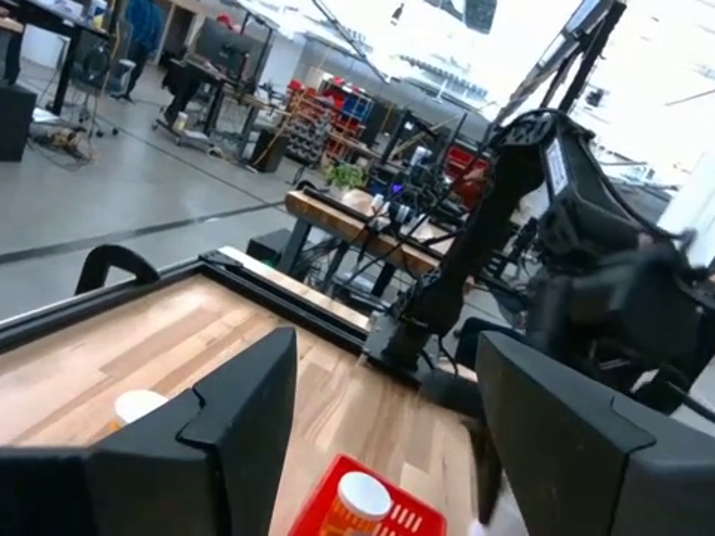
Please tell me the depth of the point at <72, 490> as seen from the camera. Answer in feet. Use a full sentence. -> The point at <72, 490> lies at roughly 0.1 feet from the camera.
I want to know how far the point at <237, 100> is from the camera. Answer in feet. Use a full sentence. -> The point at <237, 100> is at a depth of 16.8 feet.
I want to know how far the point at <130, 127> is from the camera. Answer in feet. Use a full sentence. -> The camera is separated from the point at <130, 127> by 17.3 feet.
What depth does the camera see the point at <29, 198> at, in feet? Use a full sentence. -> The photo places the point at <29, 198> at a depth of 9.6 feet.
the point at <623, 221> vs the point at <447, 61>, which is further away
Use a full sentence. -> Given the point at <623, 221> and the point at <447, 61>, the farther one from the lens is the point at <447, 61>.
